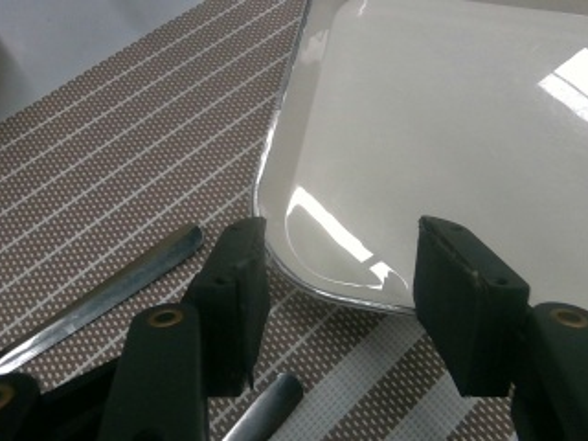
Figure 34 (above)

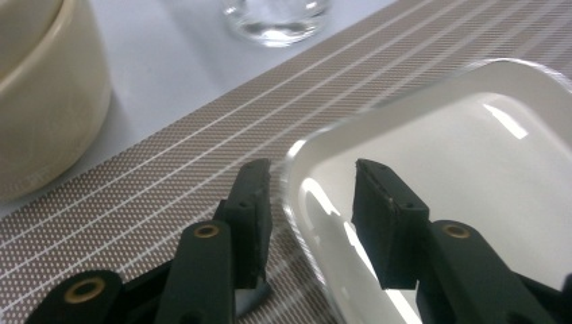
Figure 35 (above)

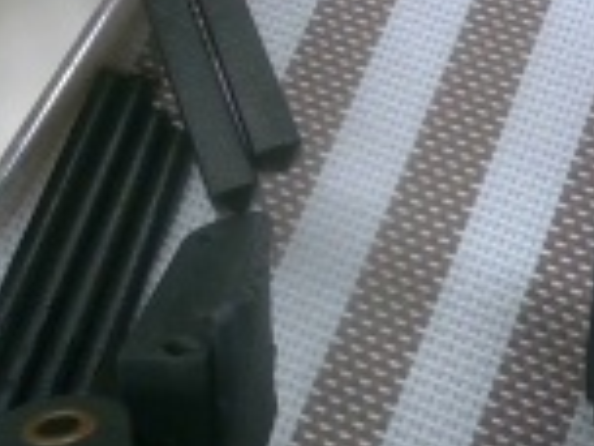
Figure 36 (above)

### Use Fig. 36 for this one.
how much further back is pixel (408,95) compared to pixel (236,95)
Looks like 1.2 inches.

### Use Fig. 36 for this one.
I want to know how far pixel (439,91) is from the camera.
5.1 inches, roughly.

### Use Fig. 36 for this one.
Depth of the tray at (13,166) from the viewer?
4.4 inches from the camera.

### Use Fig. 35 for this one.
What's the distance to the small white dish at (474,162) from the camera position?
The depth is 5.6 inches.

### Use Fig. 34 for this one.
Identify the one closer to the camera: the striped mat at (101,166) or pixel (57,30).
Looks like the striped mat at (101,166).

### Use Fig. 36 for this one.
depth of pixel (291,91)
The camera is 5.2 inches from pixel (291,91).

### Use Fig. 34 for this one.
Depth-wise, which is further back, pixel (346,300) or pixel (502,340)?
Pixel (346,300) lies farther out.

